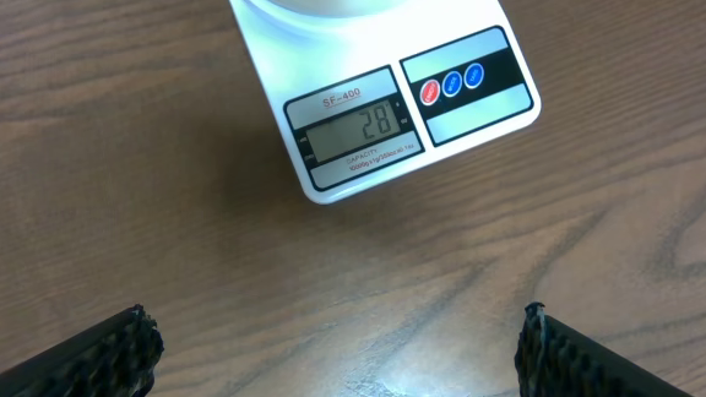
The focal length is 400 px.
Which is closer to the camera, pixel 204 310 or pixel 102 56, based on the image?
pixel 204 310

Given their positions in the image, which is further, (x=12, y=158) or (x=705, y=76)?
(x=705, y=76)

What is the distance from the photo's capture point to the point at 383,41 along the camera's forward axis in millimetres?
234

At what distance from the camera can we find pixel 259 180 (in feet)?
0.762

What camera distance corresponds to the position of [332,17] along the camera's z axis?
0.694 ft

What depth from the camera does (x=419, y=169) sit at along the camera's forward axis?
0.794ft

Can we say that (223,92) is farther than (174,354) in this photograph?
Yes

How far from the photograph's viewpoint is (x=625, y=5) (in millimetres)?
274

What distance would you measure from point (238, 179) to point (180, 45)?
0.310 ft

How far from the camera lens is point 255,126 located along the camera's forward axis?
23.8cm

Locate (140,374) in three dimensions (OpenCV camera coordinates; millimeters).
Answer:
(-51, 42, 92)

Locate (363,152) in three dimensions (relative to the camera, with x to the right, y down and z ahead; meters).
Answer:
(0.006, -0.026, 0.226)

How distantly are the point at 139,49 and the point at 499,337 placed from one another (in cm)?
27.7

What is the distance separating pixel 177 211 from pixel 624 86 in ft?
0.958

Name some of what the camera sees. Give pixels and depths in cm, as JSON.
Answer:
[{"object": "scale", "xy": [473, 80], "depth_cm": 23.9}]

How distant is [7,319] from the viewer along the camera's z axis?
0.210 metres

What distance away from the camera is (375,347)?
0.729ft

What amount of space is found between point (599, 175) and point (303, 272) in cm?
19.2
